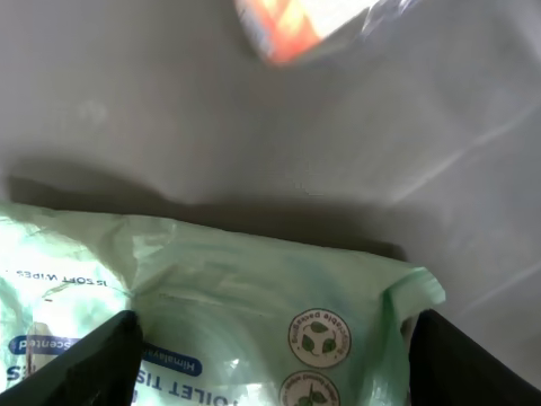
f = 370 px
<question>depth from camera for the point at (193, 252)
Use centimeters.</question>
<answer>8.9 centimeters</answer>
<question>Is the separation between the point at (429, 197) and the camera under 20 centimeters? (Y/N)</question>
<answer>Y</answer>
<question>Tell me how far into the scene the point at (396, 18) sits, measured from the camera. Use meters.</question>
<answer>0.088 meters</answer>
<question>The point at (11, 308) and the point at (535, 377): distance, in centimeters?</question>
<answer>14.4 centimeters</answer>
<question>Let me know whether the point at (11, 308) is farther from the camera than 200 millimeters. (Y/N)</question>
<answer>N</answer>
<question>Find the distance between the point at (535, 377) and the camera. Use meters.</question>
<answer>0.104 meters</answer>
